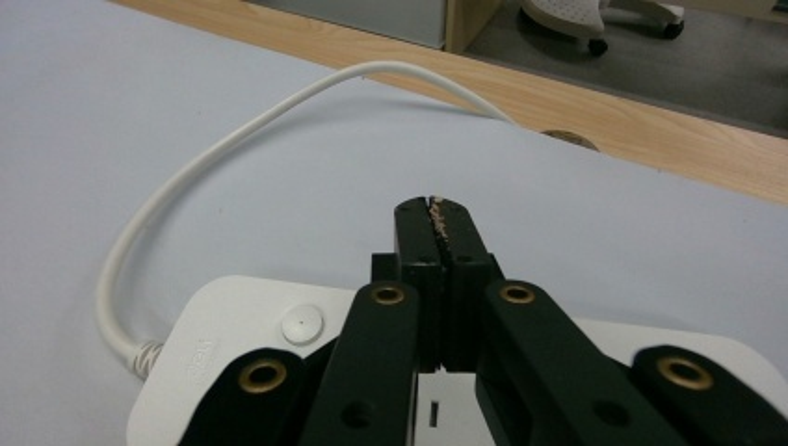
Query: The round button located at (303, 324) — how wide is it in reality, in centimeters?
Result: 1.5 centimeters
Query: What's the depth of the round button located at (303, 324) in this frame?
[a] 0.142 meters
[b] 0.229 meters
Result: [a]
